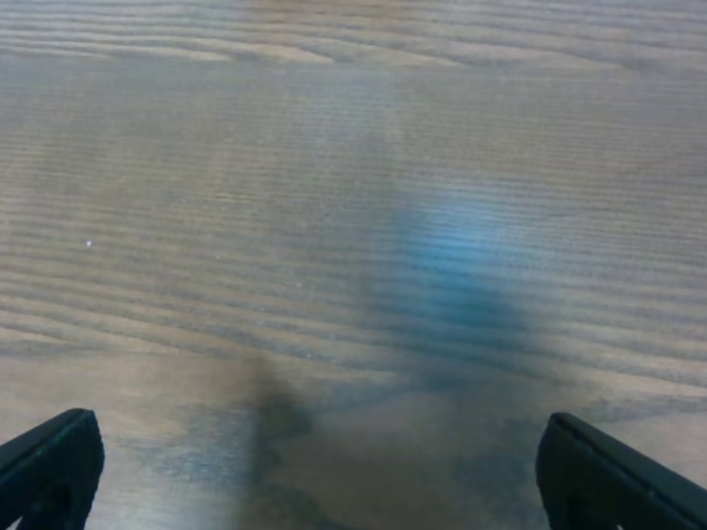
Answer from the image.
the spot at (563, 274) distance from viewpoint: 21 cm
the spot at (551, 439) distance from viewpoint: 9 cm
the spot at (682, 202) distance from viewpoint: 23 cm
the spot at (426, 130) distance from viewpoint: 25 cm
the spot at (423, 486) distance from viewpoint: 17 cm
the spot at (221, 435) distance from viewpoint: 18 cm
